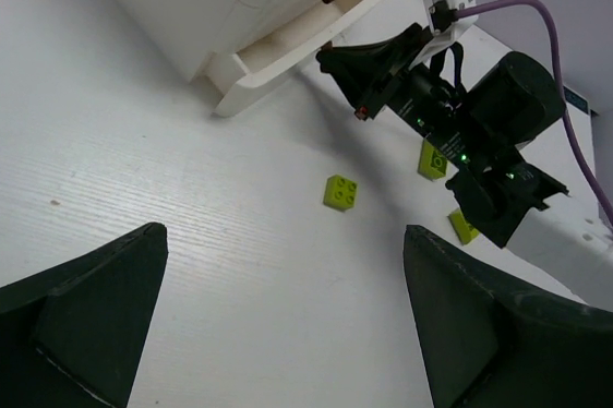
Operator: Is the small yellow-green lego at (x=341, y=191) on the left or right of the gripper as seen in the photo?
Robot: right
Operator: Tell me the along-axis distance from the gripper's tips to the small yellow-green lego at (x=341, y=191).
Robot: around 23.2 cm
